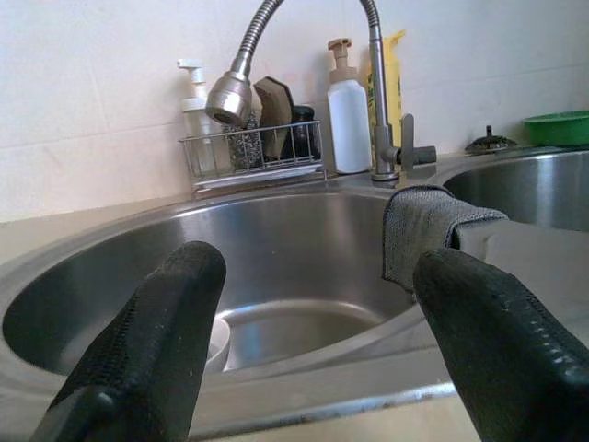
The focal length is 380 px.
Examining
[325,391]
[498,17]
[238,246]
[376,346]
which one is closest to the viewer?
[325,391]

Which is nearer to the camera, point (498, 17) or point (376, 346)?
point (376, 346)

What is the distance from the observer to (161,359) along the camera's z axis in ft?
0.20

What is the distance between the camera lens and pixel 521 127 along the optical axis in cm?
64.9

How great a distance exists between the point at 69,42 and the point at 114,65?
0.216 feet

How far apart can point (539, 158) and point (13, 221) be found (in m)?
0.80

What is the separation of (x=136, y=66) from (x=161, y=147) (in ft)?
0.40

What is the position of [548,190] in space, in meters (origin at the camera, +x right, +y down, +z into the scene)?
(0.369, -0.044, 0.544)

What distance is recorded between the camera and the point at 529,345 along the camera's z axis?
6.2 centimetres

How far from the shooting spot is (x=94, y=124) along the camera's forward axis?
56.9cm

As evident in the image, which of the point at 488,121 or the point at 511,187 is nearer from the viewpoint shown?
the point at 511,187

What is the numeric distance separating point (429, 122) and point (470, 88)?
0.09 metres

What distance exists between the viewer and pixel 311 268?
52.2 centimetres

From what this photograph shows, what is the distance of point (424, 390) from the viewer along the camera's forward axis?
0.454 feet

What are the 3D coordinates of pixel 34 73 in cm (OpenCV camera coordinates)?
(-38.0, -21.3, 54.2)

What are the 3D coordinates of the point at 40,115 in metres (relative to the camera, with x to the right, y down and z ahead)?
(-0.381, -0.156, 0.557)

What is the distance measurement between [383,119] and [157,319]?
1.589ft

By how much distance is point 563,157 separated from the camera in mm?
541

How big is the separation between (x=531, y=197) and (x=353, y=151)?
0.881ft

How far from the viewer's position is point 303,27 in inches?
22.30

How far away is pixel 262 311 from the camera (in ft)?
1.71

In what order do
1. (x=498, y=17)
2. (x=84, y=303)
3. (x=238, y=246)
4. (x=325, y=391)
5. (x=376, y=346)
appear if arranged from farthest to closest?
(x=498, y=17) → (x=238, y=246) → (x=84, y=303) → (x=376, y=346) → (x=325, y=391)

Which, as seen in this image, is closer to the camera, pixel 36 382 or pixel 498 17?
pixel 36 382
